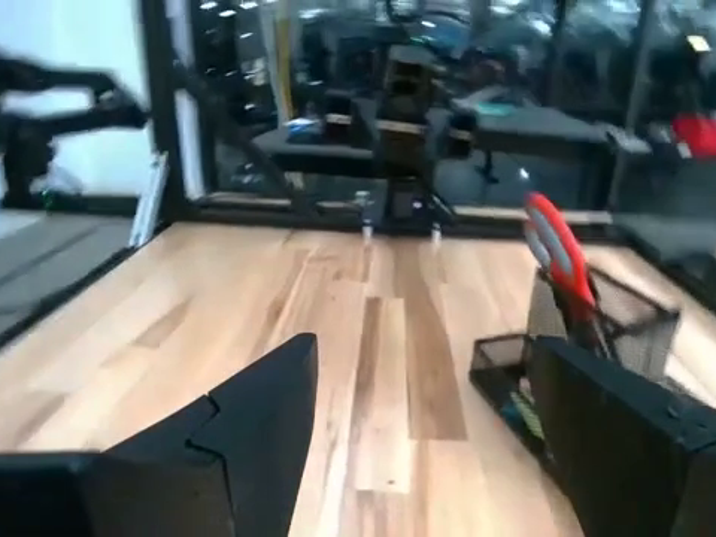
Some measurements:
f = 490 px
* **the spot at [300, 243] camera distance (millimetres):** 716
* **the spot at [346, 318] distance from the spot at [164, 121] (millimetres):** 434
* **foreground pick, the spot at [598, 279] vs the spot at [413, 231]:** spot at [598, 279]
* **closest to lens, the spot at [346, 318] or the spot at [82, 248]:** spot at [346, 318]
* **the spot at [164, 121] z-depth (millimetres):** 724
* **lens-to-spot at [182, 267] distance (millimetres):** 622
* **Euclidean distance the spot at [182, 267] to the spot at [300, 243] (millimetres):** 170
